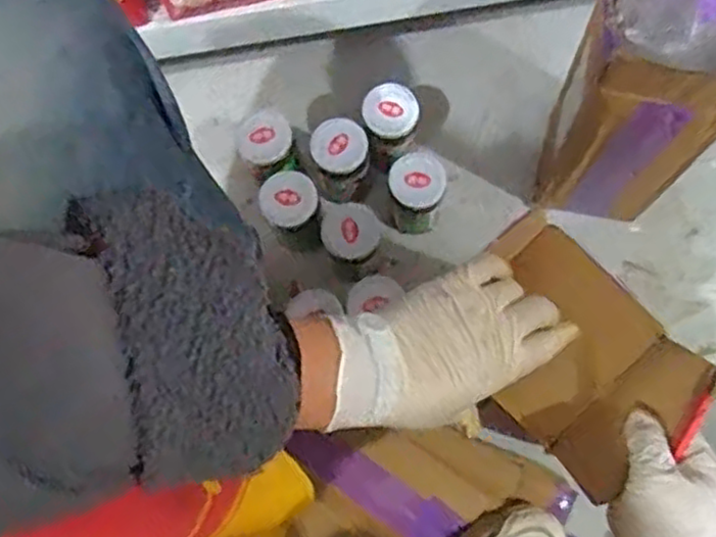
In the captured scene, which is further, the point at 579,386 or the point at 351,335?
the point at 579,386

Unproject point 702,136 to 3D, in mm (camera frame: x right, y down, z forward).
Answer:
(284, -109, 590)

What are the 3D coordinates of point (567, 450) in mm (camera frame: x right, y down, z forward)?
(141, 123, 487)

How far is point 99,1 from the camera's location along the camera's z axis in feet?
1.323

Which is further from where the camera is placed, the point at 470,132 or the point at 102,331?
the point at 470,132

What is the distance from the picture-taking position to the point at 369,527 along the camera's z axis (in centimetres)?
72.7

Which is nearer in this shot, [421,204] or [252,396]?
[252,396]

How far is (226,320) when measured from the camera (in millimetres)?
341

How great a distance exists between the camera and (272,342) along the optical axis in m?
0.357

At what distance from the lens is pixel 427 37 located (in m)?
0.889

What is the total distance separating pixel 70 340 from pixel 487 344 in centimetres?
24.0

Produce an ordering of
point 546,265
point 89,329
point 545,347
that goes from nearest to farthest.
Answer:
point 89,329
point 545,347
point 546,265

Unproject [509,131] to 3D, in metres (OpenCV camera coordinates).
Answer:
(0.182, -0.165, 0.873)

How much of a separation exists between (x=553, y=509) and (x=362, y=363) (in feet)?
1.425

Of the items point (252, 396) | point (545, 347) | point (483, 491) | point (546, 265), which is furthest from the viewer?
point (483, 491)

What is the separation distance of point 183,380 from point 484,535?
0.481 metres

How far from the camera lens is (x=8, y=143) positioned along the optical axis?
0.357 m

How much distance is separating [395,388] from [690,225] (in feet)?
1.861

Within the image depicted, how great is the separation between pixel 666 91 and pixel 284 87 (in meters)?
0.501

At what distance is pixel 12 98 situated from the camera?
359mm

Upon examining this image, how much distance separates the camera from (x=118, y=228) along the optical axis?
1.108 feet

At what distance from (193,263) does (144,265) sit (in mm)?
21

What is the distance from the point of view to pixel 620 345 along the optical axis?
50.7 centimetres
